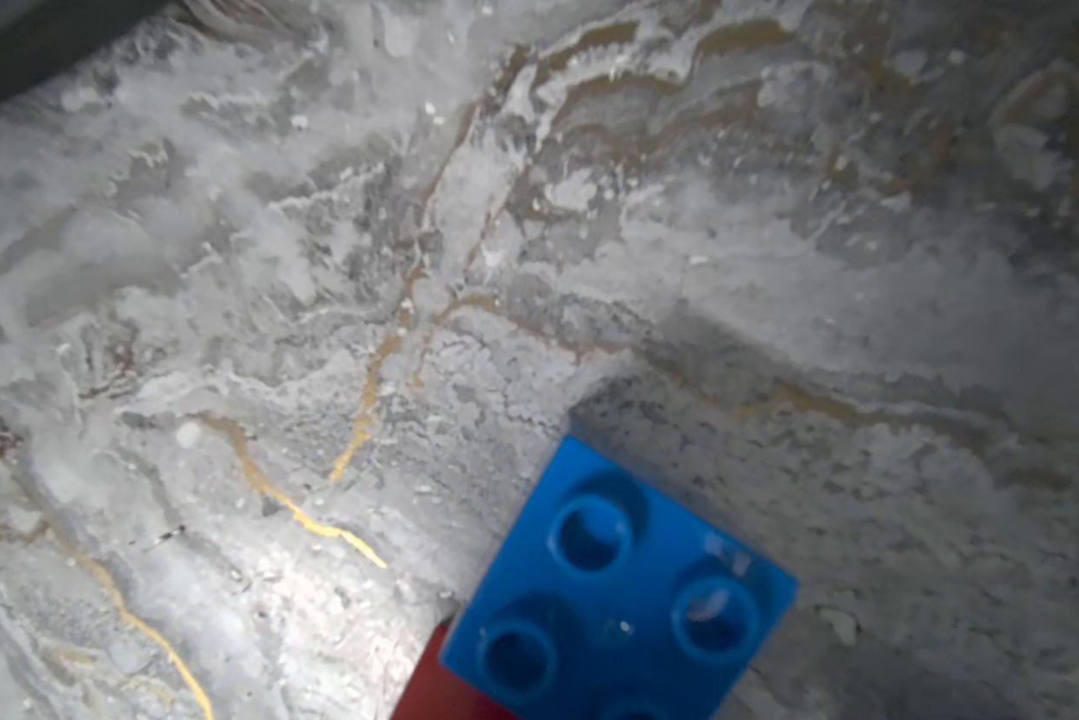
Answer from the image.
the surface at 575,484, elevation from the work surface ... 1.5 inches
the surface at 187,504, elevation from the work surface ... 0.0 inches
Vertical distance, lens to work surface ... 4.2 inches
